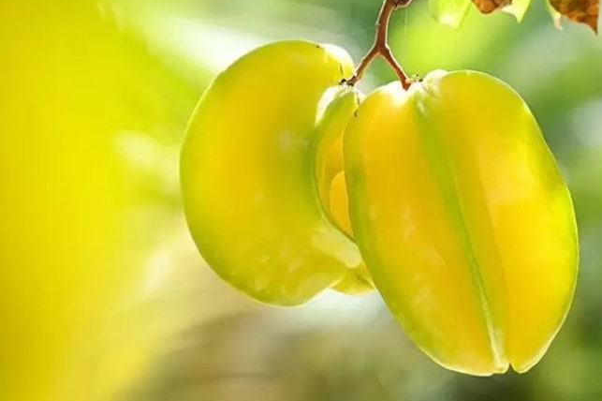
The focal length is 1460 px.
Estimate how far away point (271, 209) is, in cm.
47.6
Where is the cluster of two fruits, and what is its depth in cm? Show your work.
Position in the image: (386, 201)
Edge pixels: (192, 120), (574, 280)
Apparent size = sqrt((574 - 192)^2 + (280 - 120)^2) = 414 px
Actual size: about 12.6 cm
Depth = focal length * actual size / apparent size = 1460 * 12.6 / 414 = 44.4 cm
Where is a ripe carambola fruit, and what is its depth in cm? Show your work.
Position in the image: (462, 220)
Edge pixels: (414, 82), (518, 369)
Apparent size = sqrt((518 - 414)^2 + (369 - 82)^2) = 305 px
Actual size: about 9.2 cm
Depth = focal length * actual size / apparent size = 1460 * 9.2 / 305 = 44.0 cm
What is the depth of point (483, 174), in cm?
44.0
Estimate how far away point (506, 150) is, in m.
0.441
